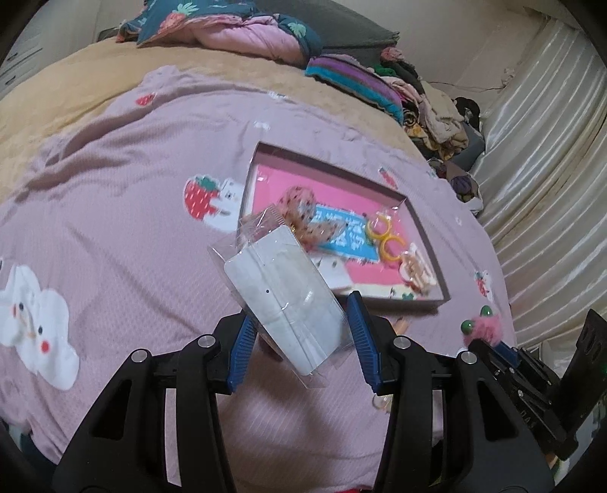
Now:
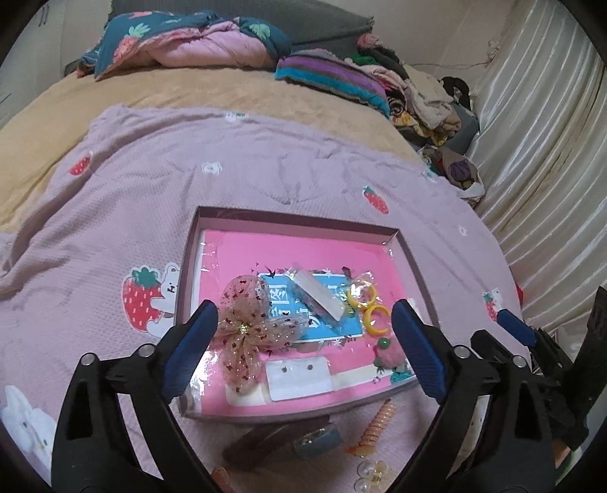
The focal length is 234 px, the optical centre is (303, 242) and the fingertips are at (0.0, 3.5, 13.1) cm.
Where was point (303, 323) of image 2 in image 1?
[341, 227]
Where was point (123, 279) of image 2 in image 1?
[187, 180]
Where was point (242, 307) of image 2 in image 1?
[293, 210]
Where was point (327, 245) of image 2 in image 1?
[352, 196]
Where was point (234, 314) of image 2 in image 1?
[286, 216]
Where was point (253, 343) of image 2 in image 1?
[301, 238]
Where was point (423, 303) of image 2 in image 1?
[426, 253]
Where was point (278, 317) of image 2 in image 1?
[321, 221]
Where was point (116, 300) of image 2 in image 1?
[177, 195]
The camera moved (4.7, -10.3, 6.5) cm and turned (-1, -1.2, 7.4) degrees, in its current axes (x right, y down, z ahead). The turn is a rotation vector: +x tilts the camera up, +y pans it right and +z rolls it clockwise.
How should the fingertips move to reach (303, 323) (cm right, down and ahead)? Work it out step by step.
In image 1: (341, 227)
Lens distortion: small
Corrected for the turn = (341, 227) rotated by (1, 1.2, -7.4) degrees = (344, 218)
Parallax in y = 218 - 323 = -105 px
Pixels from centre = 218 - 242 = -24 px
Depth = (focal length * move down - pixels from centre * move ahead) / parallax = (234 * (-10.3) - (-24) * 6.5) / (-105) = (-2410.2 - (-156)) / (-105) = -2254.2 / (-105) = 21.5 cm
Right of the camera ~ 0.0 cm
Down from the camera ~ 7.8 cm
Offset = (right, down, depth) - fingertips = (0.0, 7.8, 21.5) - (0.0, 3.5, 13.1) = (0.0, 4.3, 8.4) cm
If I closed now, would that point be between the fingertips? no
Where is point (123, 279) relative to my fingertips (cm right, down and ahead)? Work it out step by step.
In image 1: (187, 180)
Lens distortion: too large to triangulate
Depth ~ 19.8 cm
Right of the camera ~ -19.7 cm
Down from the camera ~ 4.1 cm
Offset = (right, down, depth) - fingertips = (-19.7, 4.1, 19.8) - (0.0, 3.5, 13.1) = (-19.7, 0.6, 6.7) cm
If I closed now, would that point be between the fingertips? no
